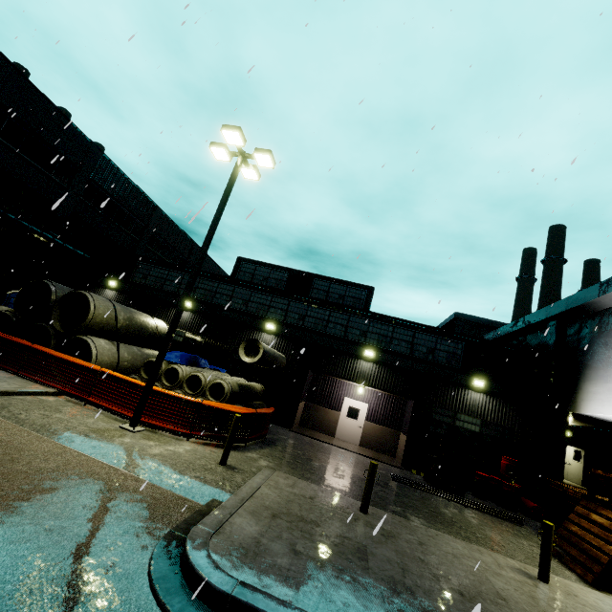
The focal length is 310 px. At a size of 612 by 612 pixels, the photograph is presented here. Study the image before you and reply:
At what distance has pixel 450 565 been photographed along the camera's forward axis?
621 centimetres

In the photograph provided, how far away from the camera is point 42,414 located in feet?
26.5

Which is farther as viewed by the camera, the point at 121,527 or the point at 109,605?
the point at 121,527

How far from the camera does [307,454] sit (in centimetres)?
1255

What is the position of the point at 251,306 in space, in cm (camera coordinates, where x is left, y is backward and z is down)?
(349, -1978, 3)

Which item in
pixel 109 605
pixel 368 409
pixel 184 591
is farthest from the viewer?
pixel 368 409

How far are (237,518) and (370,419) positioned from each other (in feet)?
47.4

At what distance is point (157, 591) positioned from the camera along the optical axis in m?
3.66

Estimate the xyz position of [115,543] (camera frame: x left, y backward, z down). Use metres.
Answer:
(2.71, -4.34, 3.37)

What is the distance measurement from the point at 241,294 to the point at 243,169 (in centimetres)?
949

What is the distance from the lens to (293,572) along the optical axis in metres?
4.46

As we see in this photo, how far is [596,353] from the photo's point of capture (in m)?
14.5

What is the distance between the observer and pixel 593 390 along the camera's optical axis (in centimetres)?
1409

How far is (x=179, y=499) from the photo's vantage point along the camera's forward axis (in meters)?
6.09

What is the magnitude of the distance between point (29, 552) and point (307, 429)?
15.8 m

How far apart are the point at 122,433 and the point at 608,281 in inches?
770

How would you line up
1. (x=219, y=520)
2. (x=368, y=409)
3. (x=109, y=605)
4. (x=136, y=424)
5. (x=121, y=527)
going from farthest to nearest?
(x=368, y=409)
(x=136, y=424)
(x=219, y=520)
(x=121, y=527)
(x=109, y=605)

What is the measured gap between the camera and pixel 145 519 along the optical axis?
511 cm

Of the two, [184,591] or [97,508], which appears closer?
[184,591]

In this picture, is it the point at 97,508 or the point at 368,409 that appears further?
the point at 368,409

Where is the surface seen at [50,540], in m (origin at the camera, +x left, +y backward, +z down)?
(3.37, -4.03, 3.09)

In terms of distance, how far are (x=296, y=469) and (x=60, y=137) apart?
87.0ft

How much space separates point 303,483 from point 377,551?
296 centimetres
